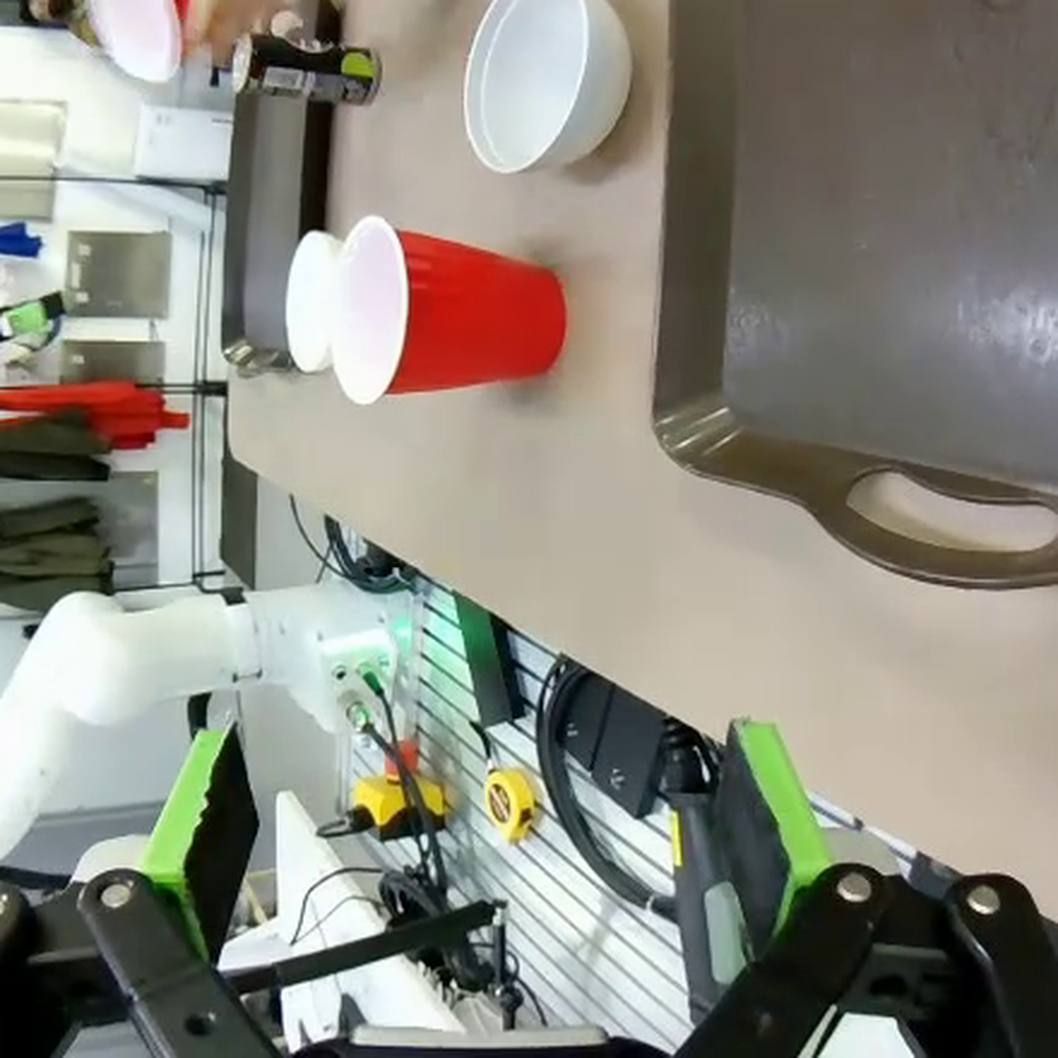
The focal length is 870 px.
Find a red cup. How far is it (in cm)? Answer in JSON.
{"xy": [438, 313], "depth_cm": 41.7}
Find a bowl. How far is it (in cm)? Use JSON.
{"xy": [549, 61], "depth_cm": 45.5}
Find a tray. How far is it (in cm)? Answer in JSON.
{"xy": [950, 191], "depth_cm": 25.9}
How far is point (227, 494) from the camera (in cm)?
449.9
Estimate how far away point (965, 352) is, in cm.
26.3
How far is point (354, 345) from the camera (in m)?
0.47
